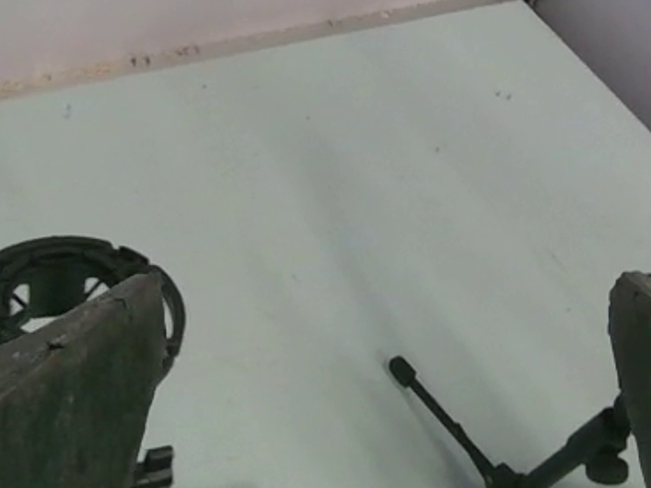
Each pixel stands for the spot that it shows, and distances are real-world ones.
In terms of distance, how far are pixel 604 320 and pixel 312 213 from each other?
0.872ft

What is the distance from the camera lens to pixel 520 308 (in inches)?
24.59

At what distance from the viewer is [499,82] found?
2.609ft

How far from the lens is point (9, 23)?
59.2 cm

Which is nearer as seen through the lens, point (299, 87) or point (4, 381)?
point (4, 381)

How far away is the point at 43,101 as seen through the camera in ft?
2.04

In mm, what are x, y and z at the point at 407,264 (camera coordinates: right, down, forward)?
(68, 16, 621)

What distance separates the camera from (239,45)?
73.1cm

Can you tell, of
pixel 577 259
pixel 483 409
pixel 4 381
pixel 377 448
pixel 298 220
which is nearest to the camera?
pixel 4 381

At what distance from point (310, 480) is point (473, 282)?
21.9 cm

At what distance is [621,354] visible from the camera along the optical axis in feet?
0.45

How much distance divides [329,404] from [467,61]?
435 millimetres

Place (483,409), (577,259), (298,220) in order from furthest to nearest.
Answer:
(577,259) → (298,220) → (483,409)

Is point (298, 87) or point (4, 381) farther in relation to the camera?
point (298, 87)

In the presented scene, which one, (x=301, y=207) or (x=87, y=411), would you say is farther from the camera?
(x=301, y=207)

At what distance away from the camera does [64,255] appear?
339 mm

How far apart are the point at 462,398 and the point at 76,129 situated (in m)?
0.36

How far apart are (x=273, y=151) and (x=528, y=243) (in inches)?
9.40

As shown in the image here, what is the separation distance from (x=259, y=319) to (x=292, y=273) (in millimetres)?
49

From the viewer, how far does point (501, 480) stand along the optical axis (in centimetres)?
49.1

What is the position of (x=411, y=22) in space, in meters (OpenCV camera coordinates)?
(0.095, -0.244, 0.817)

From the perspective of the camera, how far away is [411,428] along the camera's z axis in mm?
539

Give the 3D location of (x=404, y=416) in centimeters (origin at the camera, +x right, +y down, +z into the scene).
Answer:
(5.7, 12.1, 54.2)
